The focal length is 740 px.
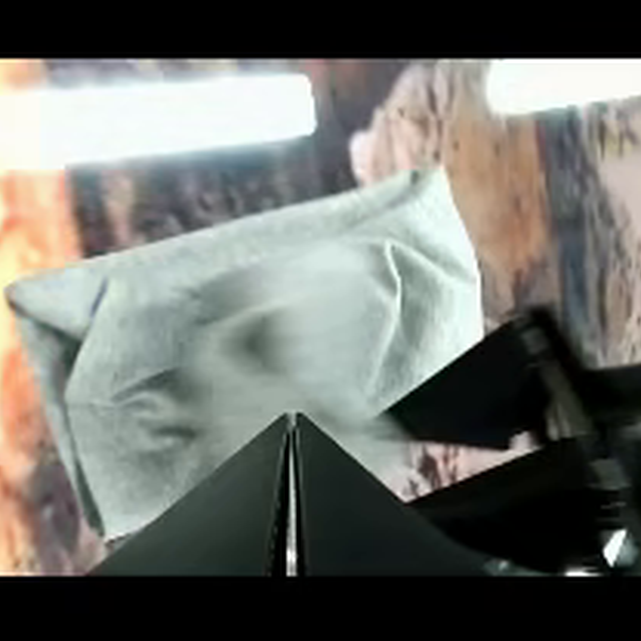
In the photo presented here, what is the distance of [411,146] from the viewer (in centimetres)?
51.1

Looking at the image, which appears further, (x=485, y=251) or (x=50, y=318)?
(x=485, y=251)

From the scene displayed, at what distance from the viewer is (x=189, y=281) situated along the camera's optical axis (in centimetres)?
42.3

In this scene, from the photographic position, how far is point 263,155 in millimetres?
449

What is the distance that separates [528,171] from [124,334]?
33.7 cm

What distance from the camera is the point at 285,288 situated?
45.6 centimetres

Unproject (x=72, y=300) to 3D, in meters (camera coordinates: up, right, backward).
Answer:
(0.011, -0.132, -0.387)

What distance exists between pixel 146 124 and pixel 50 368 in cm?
14.3

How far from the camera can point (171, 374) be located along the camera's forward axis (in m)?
0.419

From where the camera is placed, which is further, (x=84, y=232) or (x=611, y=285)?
(x=611, y=285)

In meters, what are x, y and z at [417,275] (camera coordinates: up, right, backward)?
(0.031, 0.067, -0.513)

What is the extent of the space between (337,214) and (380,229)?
0.035 metres

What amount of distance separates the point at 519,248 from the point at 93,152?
1.067 ft

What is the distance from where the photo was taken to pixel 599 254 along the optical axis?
2.037 ft

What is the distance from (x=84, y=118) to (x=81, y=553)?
235 mm

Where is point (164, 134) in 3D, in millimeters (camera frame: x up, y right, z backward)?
(105, -88, -414)

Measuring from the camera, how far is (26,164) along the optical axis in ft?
1.227

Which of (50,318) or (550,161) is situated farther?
(550,161)

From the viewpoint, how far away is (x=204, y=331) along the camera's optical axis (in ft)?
1.408

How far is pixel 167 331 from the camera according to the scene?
41.7 cm

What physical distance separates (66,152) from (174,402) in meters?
0.149
